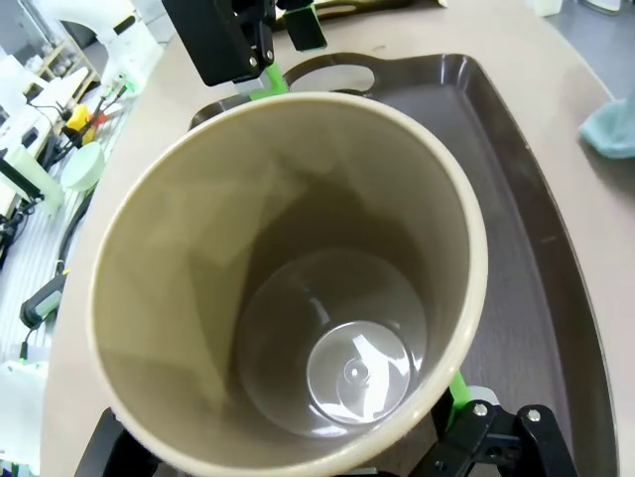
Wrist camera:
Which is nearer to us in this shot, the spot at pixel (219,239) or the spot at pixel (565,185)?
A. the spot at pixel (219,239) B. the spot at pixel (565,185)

A.

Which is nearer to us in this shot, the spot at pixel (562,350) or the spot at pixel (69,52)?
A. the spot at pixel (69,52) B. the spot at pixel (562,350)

B.

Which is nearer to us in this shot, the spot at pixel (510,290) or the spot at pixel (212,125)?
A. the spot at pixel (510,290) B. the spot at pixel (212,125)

B.

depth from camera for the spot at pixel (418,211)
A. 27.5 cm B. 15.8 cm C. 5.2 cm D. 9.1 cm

D.

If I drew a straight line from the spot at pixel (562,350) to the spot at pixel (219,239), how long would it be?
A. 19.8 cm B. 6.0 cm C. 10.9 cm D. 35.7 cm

A.

